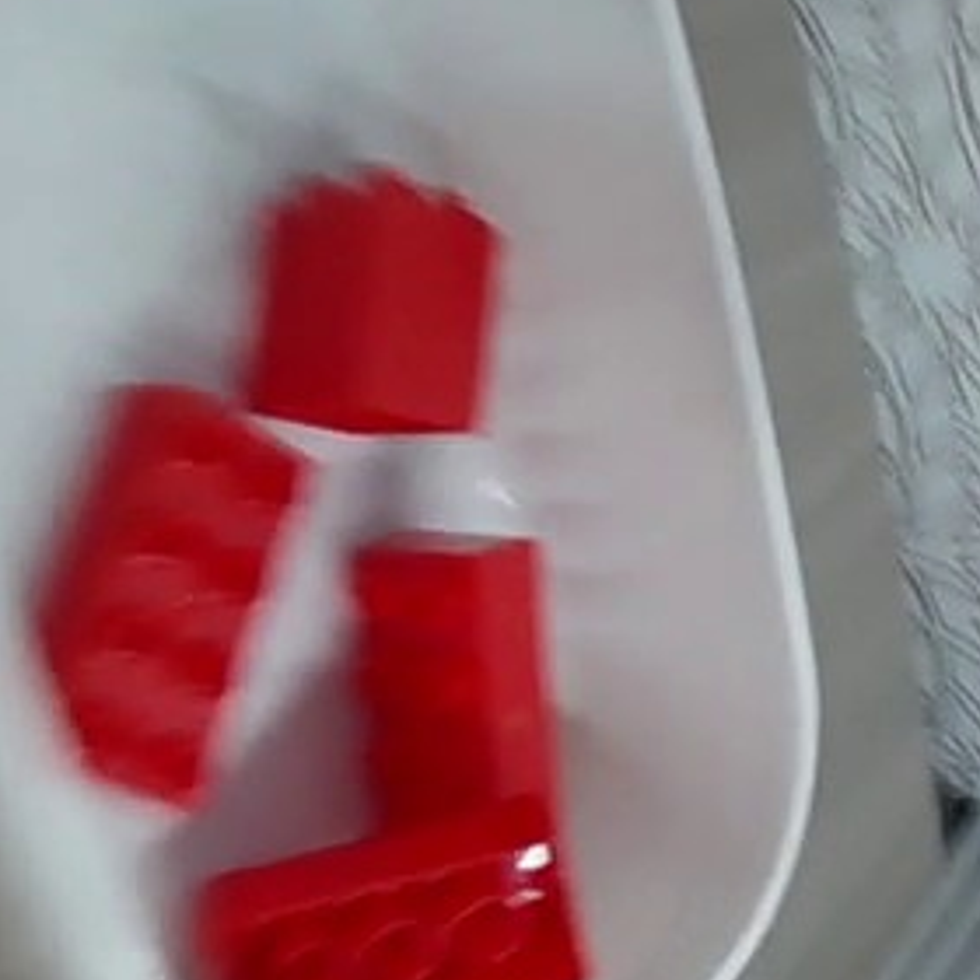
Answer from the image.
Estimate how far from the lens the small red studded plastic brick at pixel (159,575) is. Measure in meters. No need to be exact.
0.23
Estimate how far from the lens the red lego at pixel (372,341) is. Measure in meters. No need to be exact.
0.24
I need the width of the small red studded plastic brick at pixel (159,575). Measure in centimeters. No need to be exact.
3
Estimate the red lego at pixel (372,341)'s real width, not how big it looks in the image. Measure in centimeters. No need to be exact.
4
